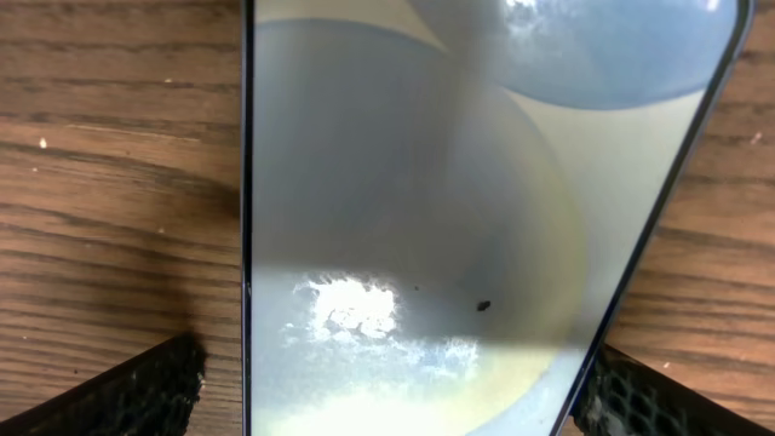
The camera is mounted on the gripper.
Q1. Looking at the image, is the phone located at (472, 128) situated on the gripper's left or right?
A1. right

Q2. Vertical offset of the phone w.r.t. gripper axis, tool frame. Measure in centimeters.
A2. 5.6 up

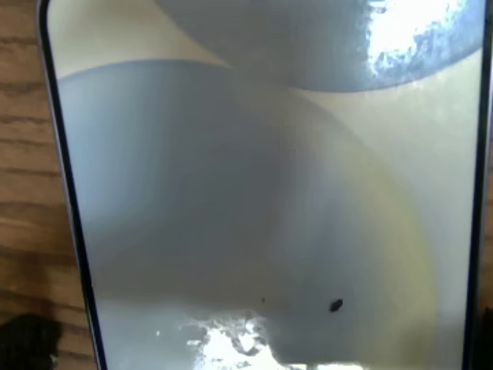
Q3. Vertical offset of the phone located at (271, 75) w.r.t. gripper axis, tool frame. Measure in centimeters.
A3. 5.6 up

